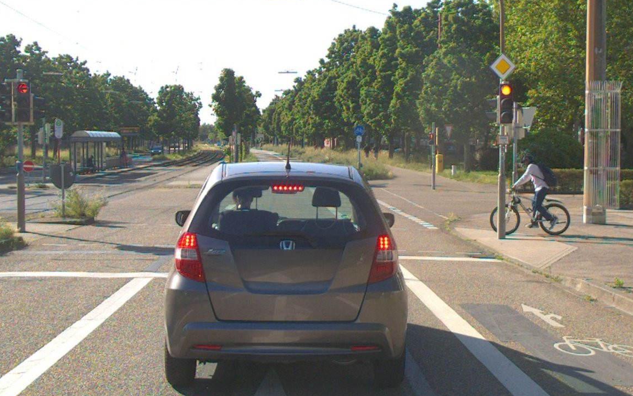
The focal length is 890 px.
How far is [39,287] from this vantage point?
10.9 meters

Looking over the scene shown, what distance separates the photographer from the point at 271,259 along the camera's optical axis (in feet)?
19.2

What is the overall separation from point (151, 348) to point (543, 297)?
17.6 ft

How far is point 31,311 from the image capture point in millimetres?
9197

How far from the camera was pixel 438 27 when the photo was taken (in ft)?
220

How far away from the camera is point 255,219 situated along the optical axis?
733cm

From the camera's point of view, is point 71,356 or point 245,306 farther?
point 71,356

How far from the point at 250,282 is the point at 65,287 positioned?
6.00 m

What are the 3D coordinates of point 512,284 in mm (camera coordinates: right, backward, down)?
(2644, -12001, 1108)

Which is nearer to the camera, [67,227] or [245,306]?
[245,306]

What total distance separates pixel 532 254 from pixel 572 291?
4429 millimetres

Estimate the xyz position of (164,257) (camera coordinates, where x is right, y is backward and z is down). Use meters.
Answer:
(-2.48, -14.48, 0.92)

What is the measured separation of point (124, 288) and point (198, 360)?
5.58m

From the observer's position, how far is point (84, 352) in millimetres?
7221

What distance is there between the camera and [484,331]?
8.50 m

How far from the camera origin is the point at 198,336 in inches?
225

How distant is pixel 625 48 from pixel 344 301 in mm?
55660

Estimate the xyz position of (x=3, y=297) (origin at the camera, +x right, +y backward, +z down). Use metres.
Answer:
(-3.56, -10.12, 1.08)

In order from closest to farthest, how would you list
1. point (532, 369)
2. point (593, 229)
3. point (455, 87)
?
1. point (532, 369)
2. point (593, 229)
3. point (455, 87)

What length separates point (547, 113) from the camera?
186ft

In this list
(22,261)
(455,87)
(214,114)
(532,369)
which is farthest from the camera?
(214,114)

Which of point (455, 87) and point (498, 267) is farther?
point (455, 87)

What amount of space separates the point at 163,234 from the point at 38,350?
11686 millimetres
